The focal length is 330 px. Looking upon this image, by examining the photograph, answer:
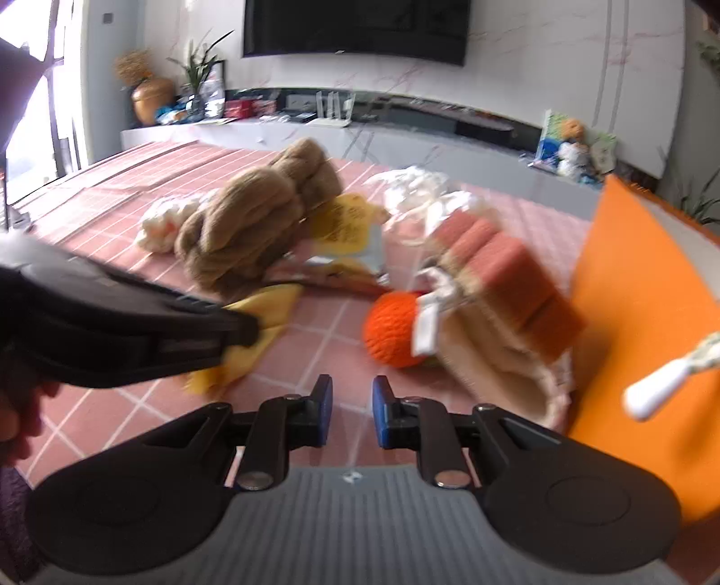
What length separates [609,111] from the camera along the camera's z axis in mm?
1097

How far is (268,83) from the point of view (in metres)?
1.617

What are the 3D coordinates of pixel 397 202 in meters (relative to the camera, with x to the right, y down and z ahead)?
(0.039, -0.096, 0.311)

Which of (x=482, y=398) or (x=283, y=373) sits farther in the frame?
(x=283, y=373)

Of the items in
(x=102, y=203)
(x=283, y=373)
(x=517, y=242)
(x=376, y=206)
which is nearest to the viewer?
(x=517, y=242)

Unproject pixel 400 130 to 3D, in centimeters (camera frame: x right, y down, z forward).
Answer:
(21.0, -82.7, 145.4)

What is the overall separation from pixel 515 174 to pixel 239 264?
141.8 centimetres

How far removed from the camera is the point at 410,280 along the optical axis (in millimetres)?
266

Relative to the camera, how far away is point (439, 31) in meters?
1.125

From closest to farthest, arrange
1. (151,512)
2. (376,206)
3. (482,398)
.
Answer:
(151,512), (482,398), (376,206)

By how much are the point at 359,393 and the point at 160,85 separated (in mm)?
2483

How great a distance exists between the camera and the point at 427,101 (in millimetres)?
1440

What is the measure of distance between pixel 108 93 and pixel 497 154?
2.667 m

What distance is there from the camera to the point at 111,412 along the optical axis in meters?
0.143

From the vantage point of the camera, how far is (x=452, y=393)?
178 mm

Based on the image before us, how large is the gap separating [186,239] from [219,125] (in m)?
1.787

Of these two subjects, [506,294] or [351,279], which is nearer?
[506,294]

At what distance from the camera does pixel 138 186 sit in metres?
0.412

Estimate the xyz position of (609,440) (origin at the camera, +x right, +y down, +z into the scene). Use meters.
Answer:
(0.106, 0.058, 0.102)

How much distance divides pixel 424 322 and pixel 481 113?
166.2cm

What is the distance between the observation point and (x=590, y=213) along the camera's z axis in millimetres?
1226

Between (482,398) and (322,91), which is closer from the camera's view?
(482,398)

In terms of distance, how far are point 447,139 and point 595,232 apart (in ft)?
4.509
